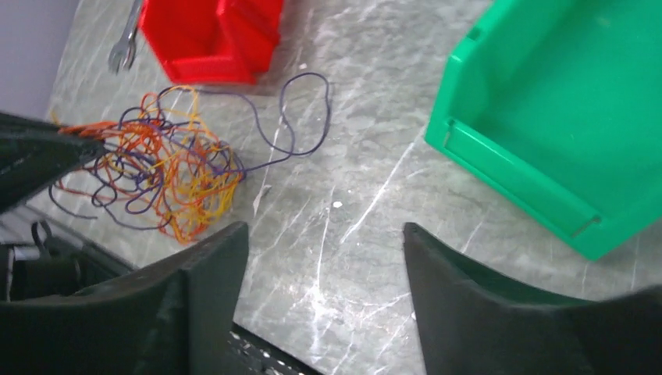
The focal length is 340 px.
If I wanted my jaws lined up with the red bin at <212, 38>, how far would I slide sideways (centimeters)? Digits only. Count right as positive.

-14.2

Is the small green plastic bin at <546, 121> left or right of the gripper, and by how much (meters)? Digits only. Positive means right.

+0.146

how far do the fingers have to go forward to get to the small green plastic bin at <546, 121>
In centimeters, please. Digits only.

9.8

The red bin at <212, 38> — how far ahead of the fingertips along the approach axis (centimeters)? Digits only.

30.6

